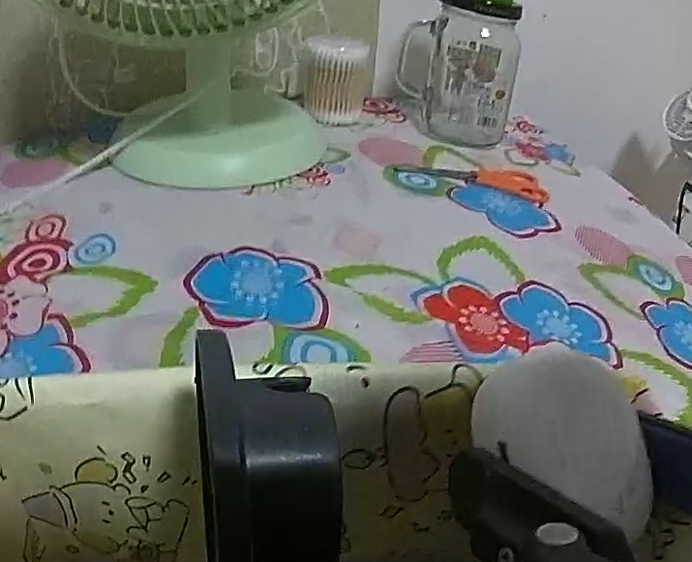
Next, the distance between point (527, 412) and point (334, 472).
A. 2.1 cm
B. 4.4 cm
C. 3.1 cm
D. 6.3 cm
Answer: D. 6.3 cm
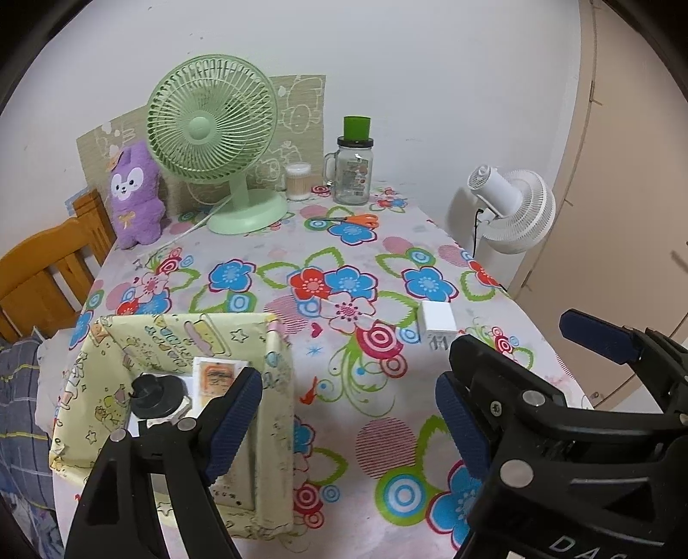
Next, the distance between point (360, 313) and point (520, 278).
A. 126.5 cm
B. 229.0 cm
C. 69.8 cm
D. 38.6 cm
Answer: A. 126.5 cm
